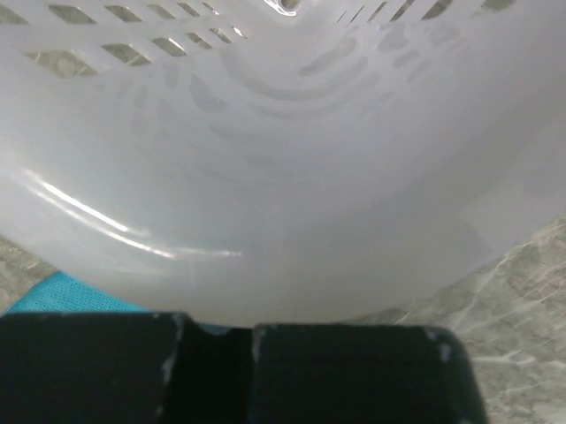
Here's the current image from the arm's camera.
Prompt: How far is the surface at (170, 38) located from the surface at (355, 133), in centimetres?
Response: About 8 centimetres.

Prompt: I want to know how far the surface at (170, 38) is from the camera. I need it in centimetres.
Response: About 13 centimetres.

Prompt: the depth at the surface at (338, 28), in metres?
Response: About 0.12 metres.

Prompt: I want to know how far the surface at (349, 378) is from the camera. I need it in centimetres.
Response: About 3 centimetres.

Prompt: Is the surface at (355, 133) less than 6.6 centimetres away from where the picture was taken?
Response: No.

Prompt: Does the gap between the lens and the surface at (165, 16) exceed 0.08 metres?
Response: Yes.

